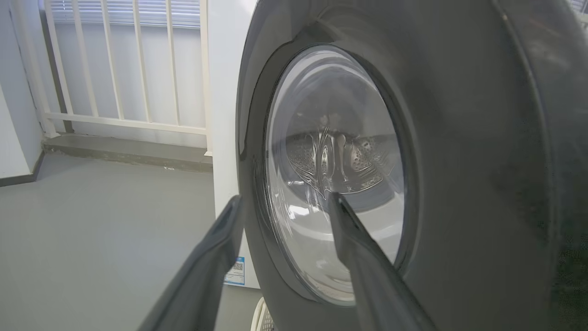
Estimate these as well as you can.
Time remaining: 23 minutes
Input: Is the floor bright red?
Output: No, it's grey.
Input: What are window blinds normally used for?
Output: They are used to block light and give privacy at a window.
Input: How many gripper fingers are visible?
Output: Two fingers.
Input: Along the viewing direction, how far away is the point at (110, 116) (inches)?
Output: 49.3 inches
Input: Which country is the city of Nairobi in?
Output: Nairobi is in Kenya.
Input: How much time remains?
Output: 23 minutes.
